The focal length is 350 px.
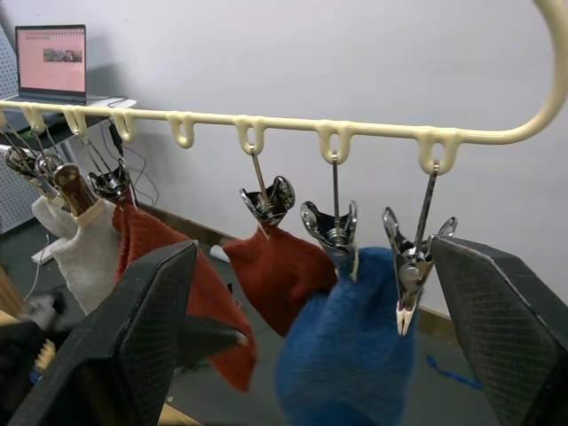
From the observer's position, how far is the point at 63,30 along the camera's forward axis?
104.9cm

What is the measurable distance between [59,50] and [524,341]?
4.417ft

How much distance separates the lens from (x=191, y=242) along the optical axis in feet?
0.349

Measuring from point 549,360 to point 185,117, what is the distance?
21.2cm

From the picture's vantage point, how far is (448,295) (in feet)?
0.316

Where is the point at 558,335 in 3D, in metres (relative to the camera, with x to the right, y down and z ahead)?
(0.049, 0.022, 0.060)

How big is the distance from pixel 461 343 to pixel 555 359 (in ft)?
0.098

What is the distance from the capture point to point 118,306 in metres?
0.069

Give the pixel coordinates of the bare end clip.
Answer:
(409, 272)

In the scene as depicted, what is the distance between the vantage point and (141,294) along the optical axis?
7.2 centimetres

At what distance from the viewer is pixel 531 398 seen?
64 mm

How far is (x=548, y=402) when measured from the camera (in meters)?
0.061

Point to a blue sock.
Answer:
(347, 354)

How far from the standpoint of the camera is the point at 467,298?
0.280ft

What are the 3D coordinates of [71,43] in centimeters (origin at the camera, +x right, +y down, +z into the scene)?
(-64.4, -50.2, 104.5)
